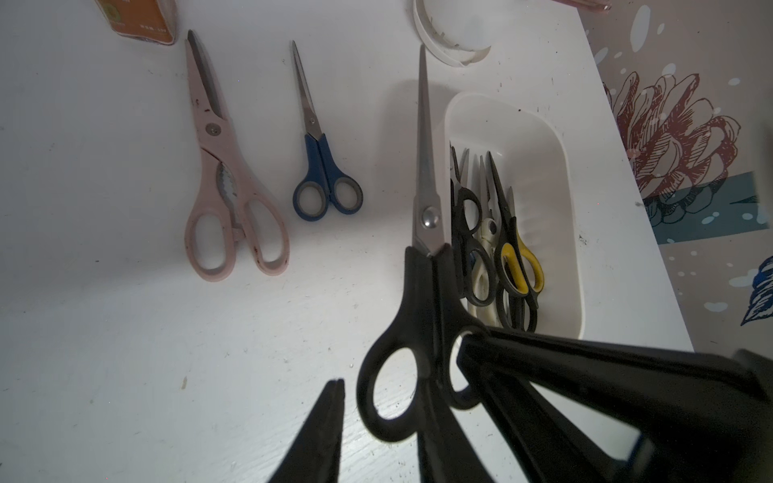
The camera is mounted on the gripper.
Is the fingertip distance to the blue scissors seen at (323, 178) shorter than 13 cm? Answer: No.
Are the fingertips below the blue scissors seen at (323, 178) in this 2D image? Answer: Yes.
